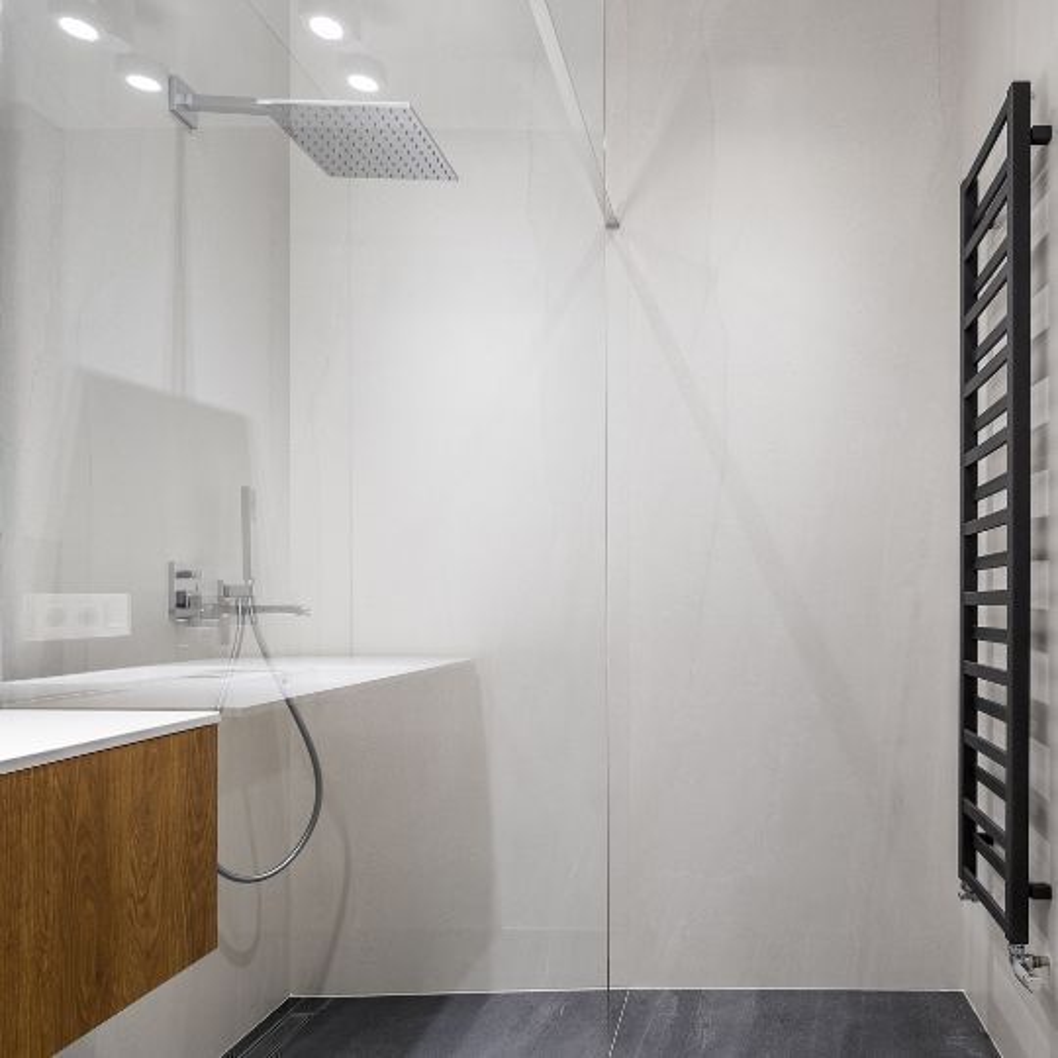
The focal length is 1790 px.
**Question:** Distance of the flexible shower hose at (302,729) relative to the shower arm at (208,104), in meters? Format: JSON
**Answer:** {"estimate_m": 1.27}

**Question:** How far apart are point (165,187) and point (57,529) in real space, point to point, in meters? Format: JSON
**Answer:** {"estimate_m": 0.67}

**Question:** Say how far point (300,786) is from point (496,410). Measure in meters. Format: JSON
**Answer:** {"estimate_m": 1.29}

**Question:** From this vantage point, how far off is the shower arm at (208,104), in meters? Format: JSON
**Answer:** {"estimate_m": 3.39}

